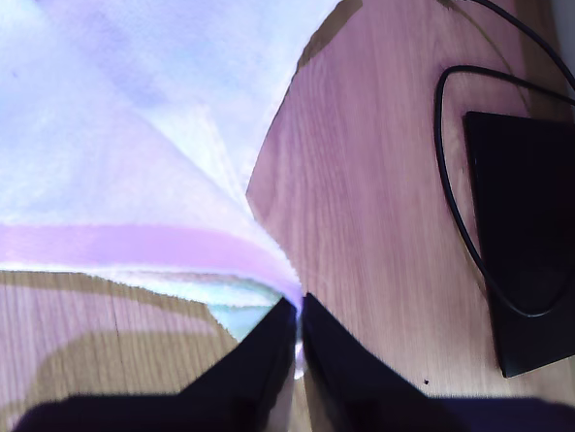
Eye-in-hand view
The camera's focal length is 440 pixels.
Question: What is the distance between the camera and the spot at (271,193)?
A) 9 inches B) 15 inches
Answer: A

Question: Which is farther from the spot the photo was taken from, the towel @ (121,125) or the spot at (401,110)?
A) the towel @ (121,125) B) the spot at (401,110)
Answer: B

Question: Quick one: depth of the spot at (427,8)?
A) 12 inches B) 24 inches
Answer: A

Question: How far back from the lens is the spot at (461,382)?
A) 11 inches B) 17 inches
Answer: A

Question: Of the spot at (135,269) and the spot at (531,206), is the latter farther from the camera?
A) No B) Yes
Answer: B

